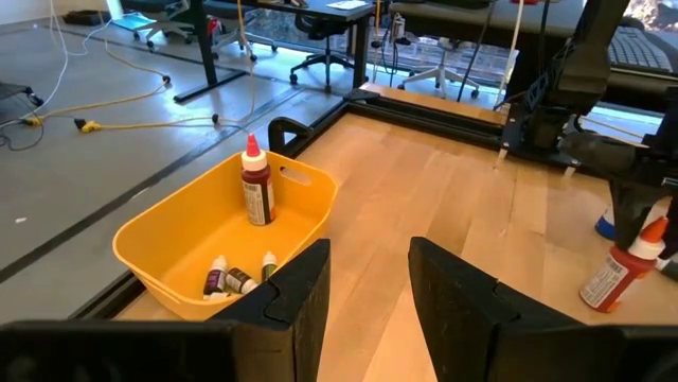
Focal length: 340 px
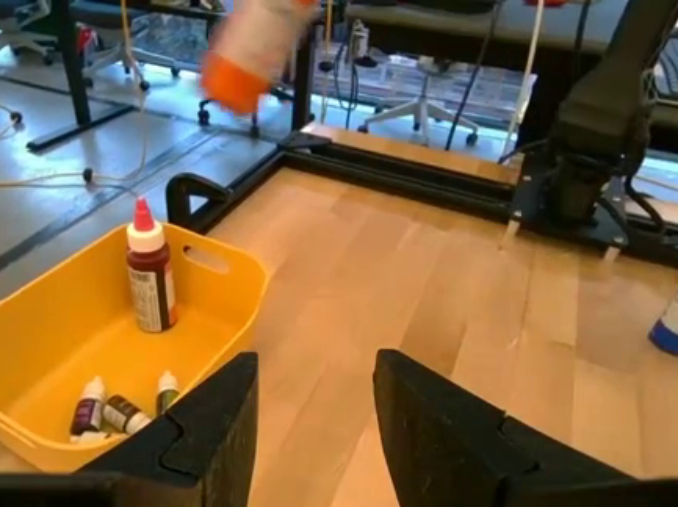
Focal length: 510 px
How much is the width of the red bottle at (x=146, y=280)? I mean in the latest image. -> The red bottle at (x=146, y=280): about 0.034 m.
